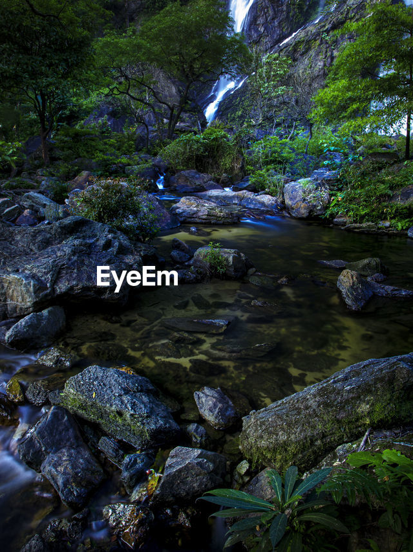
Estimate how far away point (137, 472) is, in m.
2.764
